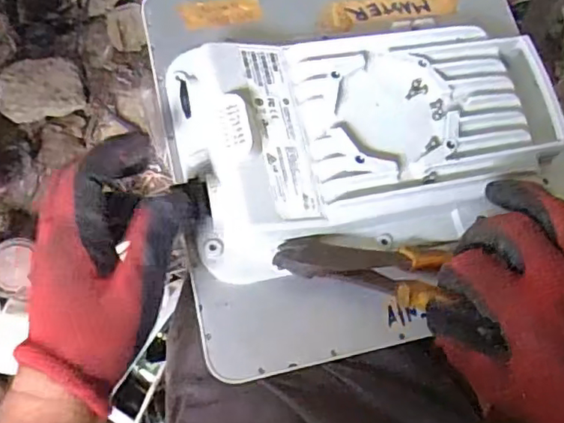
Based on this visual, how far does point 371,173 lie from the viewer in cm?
38.4

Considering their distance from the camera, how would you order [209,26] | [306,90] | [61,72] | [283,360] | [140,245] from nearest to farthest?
[140,245] → [283,360] → [306,90] → [209,26] → [61,72]

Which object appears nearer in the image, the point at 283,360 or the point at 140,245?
the point at 140,245

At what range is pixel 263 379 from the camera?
1.203 ft

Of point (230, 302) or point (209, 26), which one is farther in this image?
point (209, 26)

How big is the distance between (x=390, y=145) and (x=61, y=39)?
26.69 inches

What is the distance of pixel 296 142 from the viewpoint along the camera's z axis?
39.3 cm

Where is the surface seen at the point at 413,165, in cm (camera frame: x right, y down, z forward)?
(9.2, -3.2, 39.4)

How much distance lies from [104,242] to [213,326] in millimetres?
87

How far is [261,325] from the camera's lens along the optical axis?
37.7 centimetres

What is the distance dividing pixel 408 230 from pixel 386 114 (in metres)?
0.09

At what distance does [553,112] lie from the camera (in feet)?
1.36

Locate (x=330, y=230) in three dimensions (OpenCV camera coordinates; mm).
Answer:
(33, 13, 380)

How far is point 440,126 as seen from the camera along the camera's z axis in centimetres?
40.6

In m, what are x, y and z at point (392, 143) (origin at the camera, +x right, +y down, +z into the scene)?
(0.078, -0.048, 0.401)

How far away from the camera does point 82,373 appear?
0.32 meters

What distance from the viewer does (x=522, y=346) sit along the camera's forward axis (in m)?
0.30

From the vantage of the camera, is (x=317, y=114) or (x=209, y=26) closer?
(x=317, y=114)

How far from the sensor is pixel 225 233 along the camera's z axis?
0.39 metres

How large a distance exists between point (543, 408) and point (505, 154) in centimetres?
18.3

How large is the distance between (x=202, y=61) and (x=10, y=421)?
0.24 metres

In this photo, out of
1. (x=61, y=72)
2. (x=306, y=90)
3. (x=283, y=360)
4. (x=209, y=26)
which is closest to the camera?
(x=283, y=360)

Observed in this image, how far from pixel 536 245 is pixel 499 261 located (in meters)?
0.02
